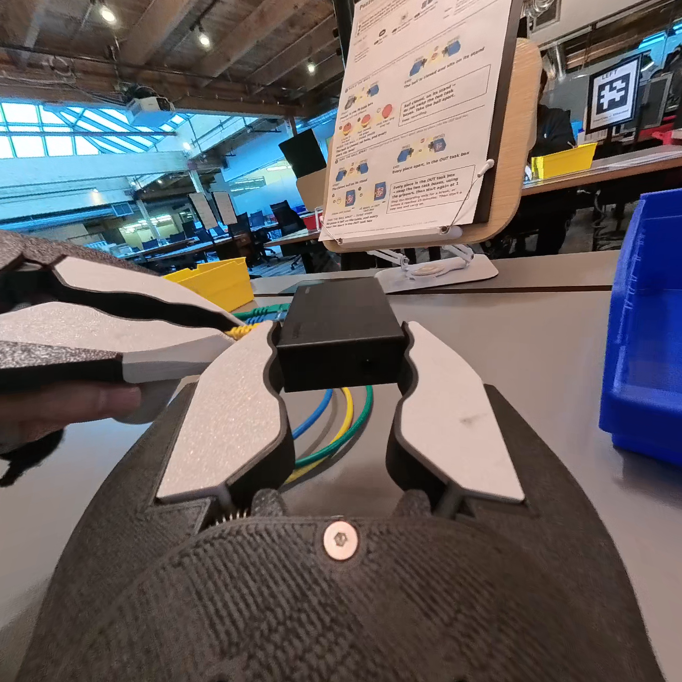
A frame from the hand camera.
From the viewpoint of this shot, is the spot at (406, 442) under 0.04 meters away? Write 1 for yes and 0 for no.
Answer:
0
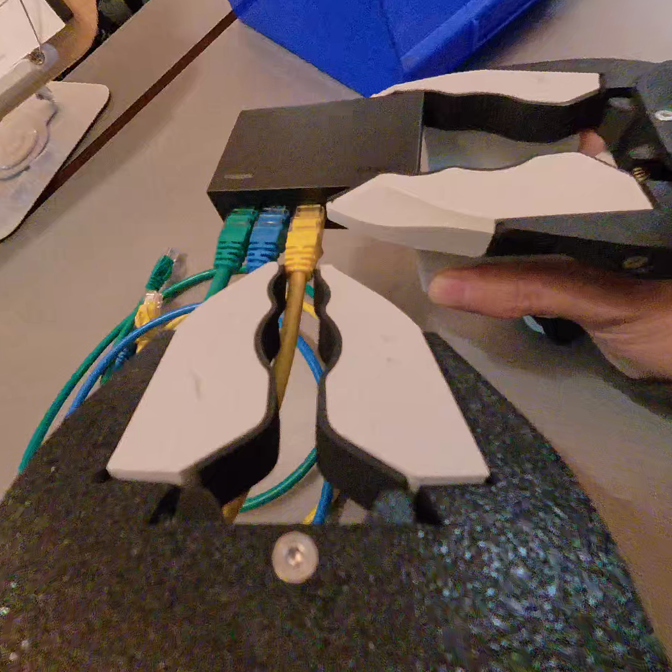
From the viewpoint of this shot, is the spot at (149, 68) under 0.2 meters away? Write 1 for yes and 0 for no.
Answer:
0
